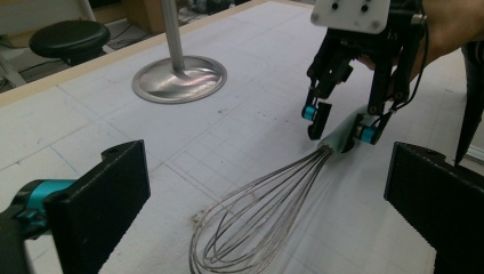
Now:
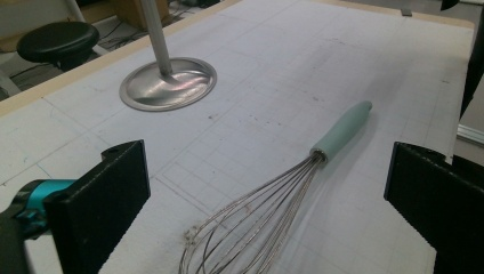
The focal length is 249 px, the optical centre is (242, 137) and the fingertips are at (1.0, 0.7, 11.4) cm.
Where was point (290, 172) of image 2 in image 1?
[297, 165]
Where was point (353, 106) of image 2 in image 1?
[358, 108]
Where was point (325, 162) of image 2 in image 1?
[332, 156]
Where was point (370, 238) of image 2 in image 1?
[373, 230]
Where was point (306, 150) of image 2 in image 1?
[313, 145]
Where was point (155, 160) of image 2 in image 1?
[165, 148]
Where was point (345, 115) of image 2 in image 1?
[350, 116]
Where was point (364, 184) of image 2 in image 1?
[369, 180]
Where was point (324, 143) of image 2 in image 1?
[331, 139]
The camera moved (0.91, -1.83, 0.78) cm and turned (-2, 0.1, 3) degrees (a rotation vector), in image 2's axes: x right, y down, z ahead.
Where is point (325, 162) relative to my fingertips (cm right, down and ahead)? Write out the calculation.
Same point in image 1: (332, 156)
Lens distortion: small
With the camera's turn undone = (332, 156) rotated by (2, -0.1, -3) degrees = (332, 143)
Disparity in y = 143 - 162 = -19 px
Pixels from centre = 143 - 137 = 6 px
Depth = (focal length · move down - pixels from centre · move ahead) / disparity = (249 · (-1.83) - 6 · 0.78) / (-19) = (-455.67 - 4.68) / (-19) = -460.35 / (-19) = 24.2 cm
Right of the camera = (x - centre x) · depth / focal length = (325 - 242) · 24.2 / 249 = 8.1 cm
Down from the camera = (y - centre y) · depth / focal length = (162 - 137) · 24.2 / 249 = 2.4 cm
From the fingertips = (right, down, depth) - fingertips = (8.1, 2.4, 24.2) - (1.0, 0.7, 11.4) = (7.1, 1.7, 12.8) cm
Is that point where the fingertips would close? no
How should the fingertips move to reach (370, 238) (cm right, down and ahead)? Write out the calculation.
Same point in image 1: (373, 230)
Lens distortion: small
With the camera's turn undone = (373, 230) rotated by (2, -0.1, -3) degrees = (375, 213)
Disparity in y = 213 - 238 = -25 px
Pixels from centre = 213 - 137 = 76 px
Depth = (focal length · move down - pixels from centre · move ahead) / disparity = (249 · (-1.83) - 76 · 0.78) / (-25) = (-455.67 - 59.28) / (-25) = -514.95 / (-25) = 20.6 cm
Right of the camera = (x - centre x) · depth / focal length = (370 - 242) · 20.6 / 249 = 10.6 cm
Down from the camera = (y - centre y) · depth / focal length = (238 - 137) · 20.6 / 249 = 8.4 cm
From the fingertips = (right, down, depth) - fingertips = (10.6, 8.4, 20.6) - (1.0, 0.7, 11.4) = (9.6, 7.7, 9.2) cm
Is that point where the fingertips would close? no
